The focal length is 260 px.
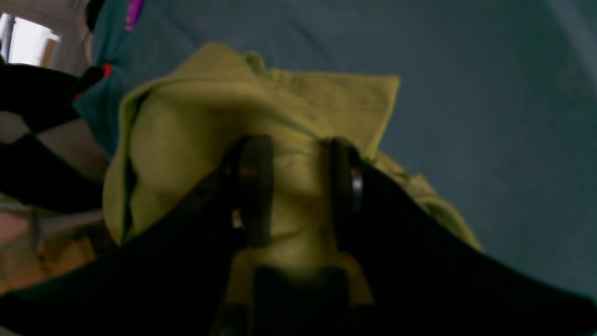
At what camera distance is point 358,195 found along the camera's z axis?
0.08 meters

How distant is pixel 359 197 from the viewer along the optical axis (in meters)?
0.08

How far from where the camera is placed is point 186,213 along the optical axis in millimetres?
71
